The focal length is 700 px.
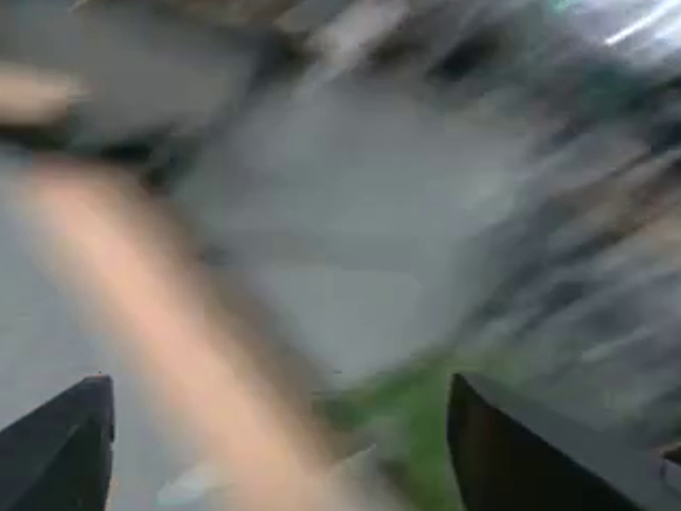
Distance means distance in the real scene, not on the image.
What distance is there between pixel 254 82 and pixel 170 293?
2765mm

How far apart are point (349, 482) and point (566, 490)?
294mm

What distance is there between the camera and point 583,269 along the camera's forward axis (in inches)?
116.33

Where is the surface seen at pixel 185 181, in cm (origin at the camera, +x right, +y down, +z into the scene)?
(-69.8, -33.1, 302.0)

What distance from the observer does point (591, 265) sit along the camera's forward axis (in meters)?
2.958

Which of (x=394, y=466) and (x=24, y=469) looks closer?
(x=24, y=469)

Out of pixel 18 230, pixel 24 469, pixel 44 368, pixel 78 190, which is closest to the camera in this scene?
pixel 24 469

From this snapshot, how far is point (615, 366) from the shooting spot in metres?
2.862

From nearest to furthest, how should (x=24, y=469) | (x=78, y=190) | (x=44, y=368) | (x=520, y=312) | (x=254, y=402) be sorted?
1. (x=24, y=469)
2. (x=44, y=368)
3. (x=254, y=402)
4. (x=78, y=190)
5. (x=520, y=312)

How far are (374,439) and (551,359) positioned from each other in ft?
9.031

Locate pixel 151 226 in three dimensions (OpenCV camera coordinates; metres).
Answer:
(-0.187, -0.029, 0.658)

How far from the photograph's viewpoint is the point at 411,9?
13.221ft

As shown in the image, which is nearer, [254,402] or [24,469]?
[24,469]

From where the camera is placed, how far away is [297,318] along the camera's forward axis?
2.491m

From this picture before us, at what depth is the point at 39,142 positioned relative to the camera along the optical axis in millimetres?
655

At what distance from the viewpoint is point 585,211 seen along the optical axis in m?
3.091

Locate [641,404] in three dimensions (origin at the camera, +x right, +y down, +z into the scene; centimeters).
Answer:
(108.7, 55.9, 278.5)

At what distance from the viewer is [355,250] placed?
10.812 feet

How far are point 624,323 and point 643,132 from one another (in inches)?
36.41

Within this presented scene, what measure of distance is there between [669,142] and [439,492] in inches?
125.08

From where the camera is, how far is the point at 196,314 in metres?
0.566

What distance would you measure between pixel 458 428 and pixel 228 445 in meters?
0.369

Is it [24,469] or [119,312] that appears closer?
[24,469]
